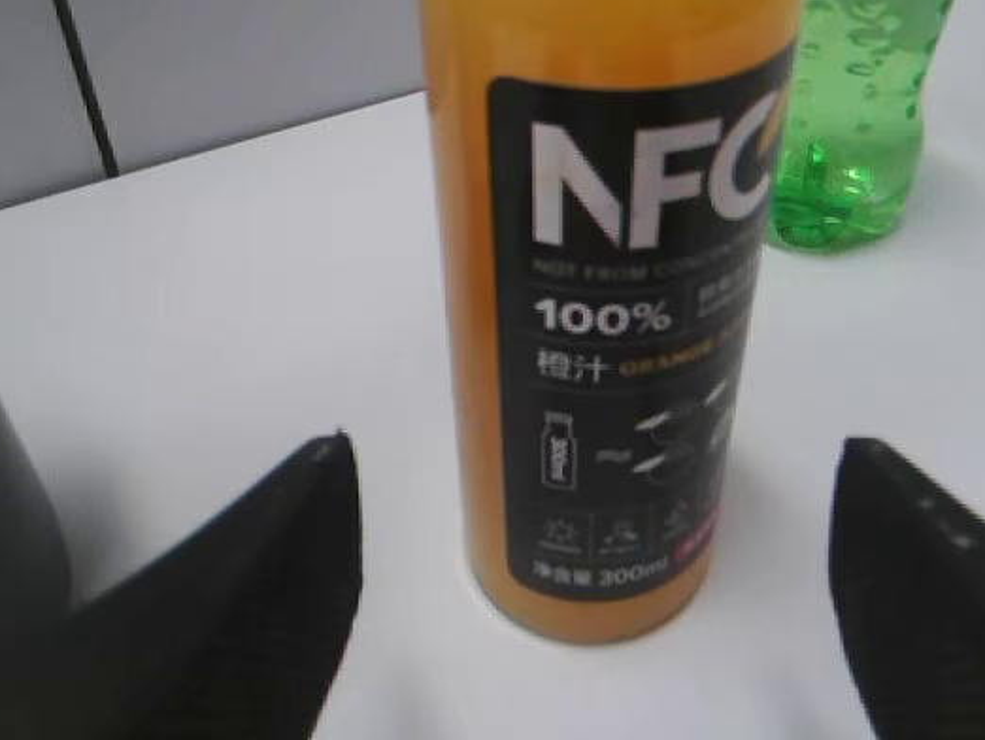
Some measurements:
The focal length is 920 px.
Q1. Tell me the horizontal and vertical moves to align the end effector with the bottle at pixel (612, 231). (in millimeters)
A1. Roughly 2 mm to the right and 33 mm up.

